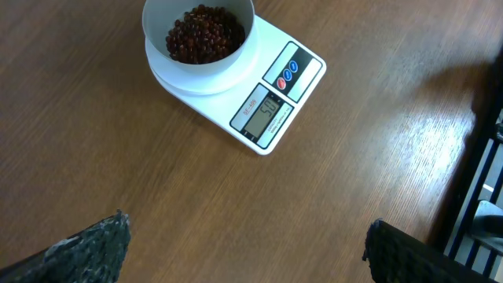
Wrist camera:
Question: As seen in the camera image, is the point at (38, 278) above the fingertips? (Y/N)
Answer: N

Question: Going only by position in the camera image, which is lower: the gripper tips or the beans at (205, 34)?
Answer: the gripper tips

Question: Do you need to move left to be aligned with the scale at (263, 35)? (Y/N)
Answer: N

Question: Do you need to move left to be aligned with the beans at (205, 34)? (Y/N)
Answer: Y

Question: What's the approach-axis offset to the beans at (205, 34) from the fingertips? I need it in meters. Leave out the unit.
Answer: 0.263

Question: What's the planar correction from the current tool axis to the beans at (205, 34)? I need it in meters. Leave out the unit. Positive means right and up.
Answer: -0.056, 0.054

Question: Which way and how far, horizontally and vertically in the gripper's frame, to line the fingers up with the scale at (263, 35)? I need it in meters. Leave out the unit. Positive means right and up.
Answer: 0.015, 0.050

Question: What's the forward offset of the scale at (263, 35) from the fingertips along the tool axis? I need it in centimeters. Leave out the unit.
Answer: 29.4

